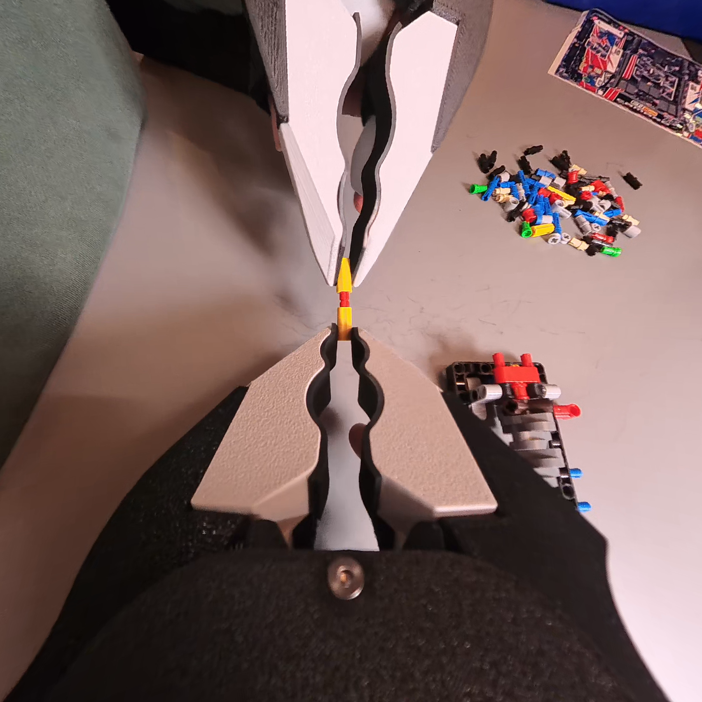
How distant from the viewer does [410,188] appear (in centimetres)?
13.8

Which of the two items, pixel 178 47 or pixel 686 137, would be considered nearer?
pixel 178 47

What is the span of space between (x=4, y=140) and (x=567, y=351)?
0.975ft

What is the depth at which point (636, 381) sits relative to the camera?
19.9 centimetres

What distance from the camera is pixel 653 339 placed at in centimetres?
21.4

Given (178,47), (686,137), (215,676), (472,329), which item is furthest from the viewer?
(686,137)

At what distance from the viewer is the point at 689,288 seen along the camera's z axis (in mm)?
238

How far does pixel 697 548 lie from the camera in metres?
0.17

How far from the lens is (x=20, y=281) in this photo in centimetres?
13.1

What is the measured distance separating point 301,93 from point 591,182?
0.26 metres

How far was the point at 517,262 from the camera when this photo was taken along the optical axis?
22.3 cm

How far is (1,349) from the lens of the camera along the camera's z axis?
0.409 feet

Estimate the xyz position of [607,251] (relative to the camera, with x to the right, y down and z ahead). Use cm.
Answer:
(18.8, -7.3, 23.4)

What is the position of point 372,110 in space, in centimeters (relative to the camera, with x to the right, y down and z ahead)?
(0.9, -10.6, 14.2)

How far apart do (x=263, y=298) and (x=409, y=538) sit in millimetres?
156

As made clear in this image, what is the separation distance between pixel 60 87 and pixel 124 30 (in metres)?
0.14

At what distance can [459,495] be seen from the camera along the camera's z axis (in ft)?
0.21

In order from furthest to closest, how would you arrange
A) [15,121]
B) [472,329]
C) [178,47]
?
[178,47]
[472,329]
[15,121]

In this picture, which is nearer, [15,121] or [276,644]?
[276,644]

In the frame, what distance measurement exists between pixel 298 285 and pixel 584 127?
1.038ft

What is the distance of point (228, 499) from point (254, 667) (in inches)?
1.16

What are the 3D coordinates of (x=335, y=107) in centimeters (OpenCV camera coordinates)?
(-0.6, -9.0, 11.8)

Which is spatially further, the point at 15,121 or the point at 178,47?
the point at 178,47
